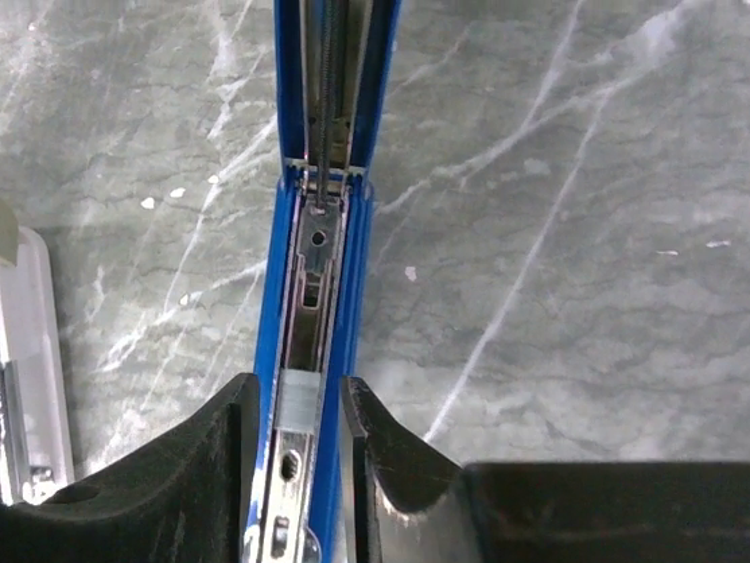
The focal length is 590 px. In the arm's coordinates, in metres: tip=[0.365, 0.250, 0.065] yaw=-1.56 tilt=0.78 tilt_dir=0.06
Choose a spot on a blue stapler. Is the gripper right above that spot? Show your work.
Blue stapler: at (331, 31)
Going straight down, the gripper lands at: (305, 373)
Offset right in the picture ~ 0.010 m
Offset up in the picture ~ 0.076 m
Picture right, in the arm's axes = (cos(yaw), sin(yaw)) = (cos(-1.56), sin(-1.56)) = (0.011, -1.000)
Picture up, in the arm's axes = (-sin(yaw), cos(yaw)) = (1.000, 0.011)
Move = offset right * picture right + offset up * picture up = 0.010 * (0.011, -1.000) + 0.076 * (1.000, 0.011) = (0.076, -0.009) m
Target = tip + move = (0.365, 0.250) + (0.076, -0.009) = (0.441, 0.241) m
Distance to move = sqrt(0.076**2 + (-0.009)**2) = 0.077 m
Lined up (within 0.02 m)? 0.077 >= 0.02, so no
